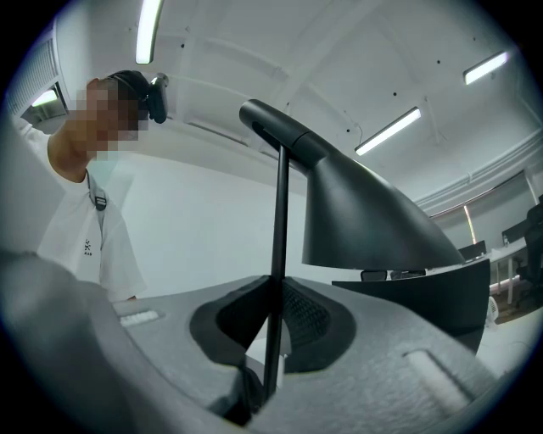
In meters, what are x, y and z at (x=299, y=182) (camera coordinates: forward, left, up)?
(2.739, -0.568, 0.695)

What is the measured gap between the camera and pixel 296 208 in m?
2.188

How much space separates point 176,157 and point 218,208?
117.1 cm

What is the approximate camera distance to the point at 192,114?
1732mm

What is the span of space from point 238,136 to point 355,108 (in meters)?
2.206

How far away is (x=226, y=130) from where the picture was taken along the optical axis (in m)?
2.163

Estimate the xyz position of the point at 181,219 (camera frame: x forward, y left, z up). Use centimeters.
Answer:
(125.0, 102.4, -6.4)

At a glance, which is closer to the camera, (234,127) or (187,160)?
(187,160)

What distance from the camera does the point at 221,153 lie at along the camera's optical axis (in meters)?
2.045

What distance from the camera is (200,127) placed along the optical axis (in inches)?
76.93

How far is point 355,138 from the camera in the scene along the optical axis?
2103mm

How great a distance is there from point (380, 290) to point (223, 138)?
2.756 metres

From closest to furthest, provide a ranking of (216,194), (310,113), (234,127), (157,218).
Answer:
(157,218) → (216,194) → (310,113) → (234,127)

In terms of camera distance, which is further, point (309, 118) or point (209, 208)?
point (309, 118)

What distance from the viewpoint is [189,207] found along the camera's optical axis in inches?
52.67

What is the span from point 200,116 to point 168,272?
2533 millimetres

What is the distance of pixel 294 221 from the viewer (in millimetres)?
2057

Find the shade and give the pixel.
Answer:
(364,221)
